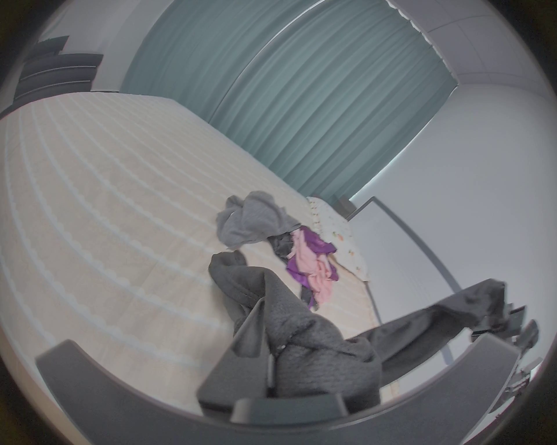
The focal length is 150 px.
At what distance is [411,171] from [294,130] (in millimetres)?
1139

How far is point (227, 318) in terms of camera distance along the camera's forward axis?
25.4 cm

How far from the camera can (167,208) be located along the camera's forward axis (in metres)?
0.318

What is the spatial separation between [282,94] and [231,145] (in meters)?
0.752

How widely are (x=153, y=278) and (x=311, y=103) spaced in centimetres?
162.2

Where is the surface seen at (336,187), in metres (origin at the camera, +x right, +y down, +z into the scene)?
(0.654, -0.396, 1.584)

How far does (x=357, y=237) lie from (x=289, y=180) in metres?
0.896

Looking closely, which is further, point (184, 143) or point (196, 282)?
point (184, 143)

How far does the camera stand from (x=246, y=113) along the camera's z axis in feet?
4.088

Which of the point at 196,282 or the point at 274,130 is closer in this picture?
the point at 196,282

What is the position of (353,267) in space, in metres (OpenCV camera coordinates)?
(0.440, 0.265, 0.805)

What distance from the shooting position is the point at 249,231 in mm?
401

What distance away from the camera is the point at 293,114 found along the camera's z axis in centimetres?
122.9

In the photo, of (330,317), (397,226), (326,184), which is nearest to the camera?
(330,317)

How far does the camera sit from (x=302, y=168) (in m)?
1.502

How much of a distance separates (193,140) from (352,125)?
4.552 ft

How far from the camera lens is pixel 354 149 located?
1.341 meters

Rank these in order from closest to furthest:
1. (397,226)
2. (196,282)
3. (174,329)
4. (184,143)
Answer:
(174,329)
(196,282)
(184,143)
(397,226)

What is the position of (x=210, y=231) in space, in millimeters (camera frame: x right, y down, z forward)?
(-175, 24, 371)

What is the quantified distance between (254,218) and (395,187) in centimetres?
134.2

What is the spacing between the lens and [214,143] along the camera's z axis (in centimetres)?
80.4

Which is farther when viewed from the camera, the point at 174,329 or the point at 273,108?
the point at 273,108

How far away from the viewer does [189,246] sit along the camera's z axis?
0.303m
